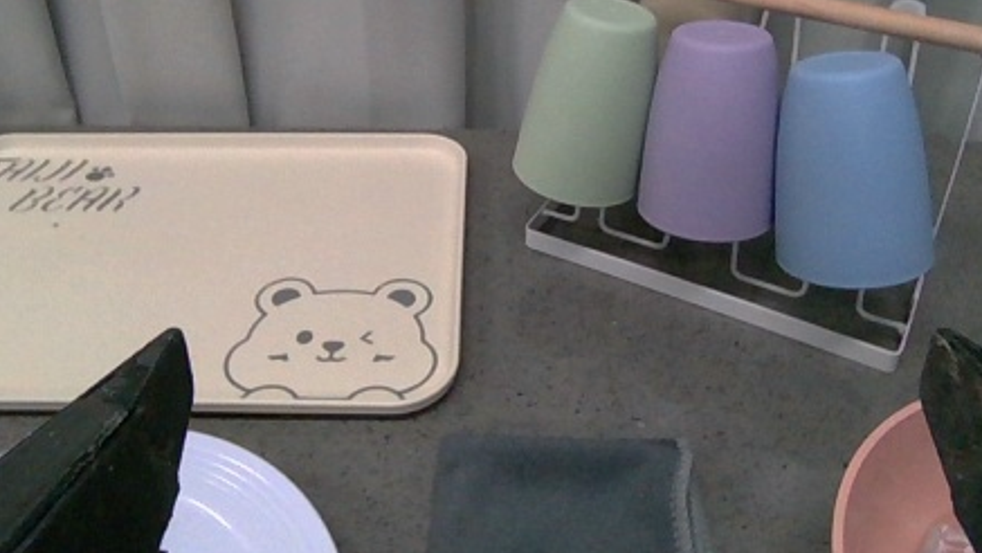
In the end effector frame, the vertical misalignment between the approach axis and the pink bowl near <866, 533> is 0.212 m down.
Moving straight along its axis, the tool tip reaches the level of the pink bowl near <866, 533> after 0.135 m.
Laterally, the pink bowl near <866, 533> lies away from the gripper tips by 0.137 m right.
